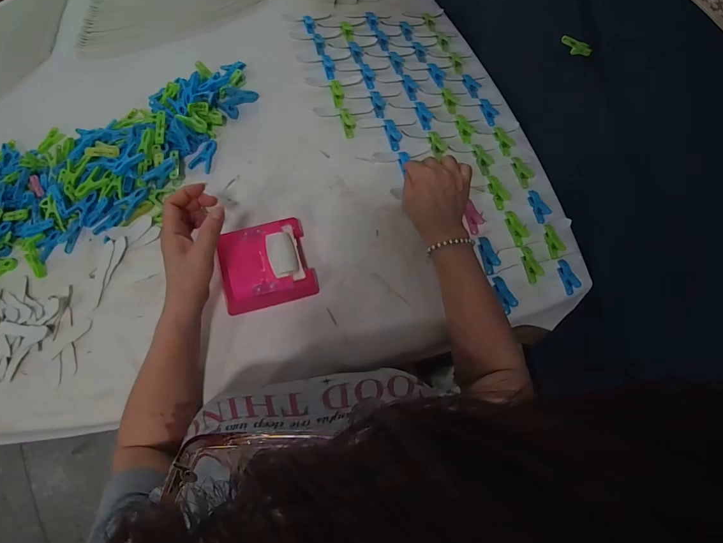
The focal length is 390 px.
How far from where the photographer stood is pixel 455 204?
468 millimetres

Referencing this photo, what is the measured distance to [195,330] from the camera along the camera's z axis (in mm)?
390

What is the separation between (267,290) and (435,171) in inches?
9.72

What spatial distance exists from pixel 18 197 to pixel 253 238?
0.39 m

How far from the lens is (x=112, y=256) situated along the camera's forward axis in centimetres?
44.5

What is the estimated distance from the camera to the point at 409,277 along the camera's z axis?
0.51 meters

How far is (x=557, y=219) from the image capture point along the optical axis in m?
0.58

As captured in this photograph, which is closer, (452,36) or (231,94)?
(231,94)

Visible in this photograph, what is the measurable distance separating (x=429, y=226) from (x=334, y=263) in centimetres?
12.9

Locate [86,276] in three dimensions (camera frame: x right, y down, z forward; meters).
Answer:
(-0.368, 0.009, 0.436)

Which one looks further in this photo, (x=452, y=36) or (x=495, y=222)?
(x=452, y=36)

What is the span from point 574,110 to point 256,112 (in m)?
0.52

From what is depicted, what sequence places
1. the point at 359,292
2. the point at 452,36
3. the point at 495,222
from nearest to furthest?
the point at 359,292
the point at 495,222
the point at 452,36

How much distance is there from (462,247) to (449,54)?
423mm

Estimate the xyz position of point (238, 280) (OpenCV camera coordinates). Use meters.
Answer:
(-0.141, 0.010, 0.440)

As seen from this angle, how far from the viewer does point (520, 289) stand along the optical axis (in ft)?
1.76

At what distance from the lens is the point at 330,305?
1.594ft

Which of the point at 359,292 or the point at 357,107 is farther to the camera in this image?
the point at 357,107

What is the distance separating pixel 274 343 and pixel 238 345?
45mm

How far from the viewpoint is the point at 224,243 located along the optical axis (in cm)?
45.1

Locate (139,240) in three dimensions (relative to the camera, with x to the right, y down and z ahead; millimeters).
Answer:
(-291, -40, 458)

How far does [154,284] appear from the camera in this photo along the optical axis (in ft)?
1.48

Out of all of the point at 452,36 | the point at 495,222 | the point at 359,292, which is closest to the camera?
the point at 359,292
